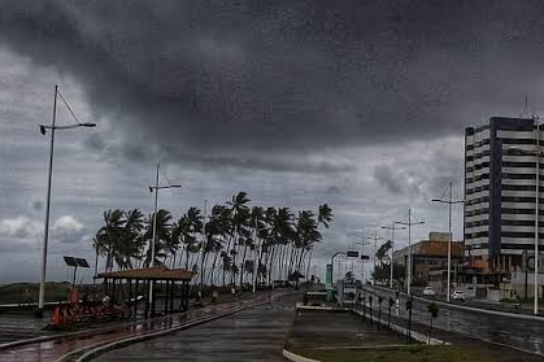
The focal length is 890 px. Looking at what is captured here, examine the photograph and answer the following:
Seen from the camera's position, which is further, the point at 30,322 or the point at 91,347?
the point at 30,322

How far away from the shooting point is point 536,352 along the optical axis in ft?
103

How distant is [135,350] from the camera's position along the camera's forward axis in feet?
98.2

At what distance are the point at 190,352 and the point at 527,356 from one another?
443 inches

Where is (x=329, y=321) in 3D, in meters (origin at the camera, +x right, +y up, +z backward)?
(3.40, -8.30, -52.79)

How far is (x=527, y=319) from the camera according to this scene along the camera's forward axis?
206ft

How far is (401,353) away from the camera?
26.7 meters

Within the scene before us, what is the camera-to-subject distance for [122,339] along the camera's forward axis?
33.7 metres

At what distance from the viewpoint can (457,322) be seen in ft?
177

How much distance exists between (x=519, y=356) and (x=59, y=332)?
18163 mm

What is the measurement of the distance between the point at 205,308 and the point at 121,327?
30.7 metres

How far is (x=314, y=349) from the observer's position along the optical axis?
95.9ft

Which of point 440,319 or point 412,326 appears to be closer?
point 412,326

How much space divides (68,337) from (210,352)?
22.9 ft

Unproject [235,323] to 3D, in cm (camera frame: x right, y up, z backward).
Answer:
(-198, -790, -4979)

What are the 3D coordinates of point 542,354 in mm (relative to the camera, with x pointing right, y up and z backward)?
(9287, -6000, -30187)

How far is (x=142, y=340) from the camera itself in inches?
1370

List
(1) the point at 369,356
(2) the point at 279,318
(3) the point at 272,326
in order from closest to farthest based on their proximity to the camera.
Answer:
(1) the point at 369,356
(3) the point at 272,326
(2) the point at 279,318

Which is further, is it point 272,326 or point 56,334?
point 272,326

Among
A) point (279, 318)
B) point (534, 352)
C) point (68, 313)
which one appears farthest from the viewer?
point (279, 318)

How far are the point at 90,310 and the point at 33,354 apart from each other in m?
17.0

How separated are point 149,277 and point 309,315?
15361mm

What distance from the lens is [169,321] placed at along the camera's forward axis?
1942 inches
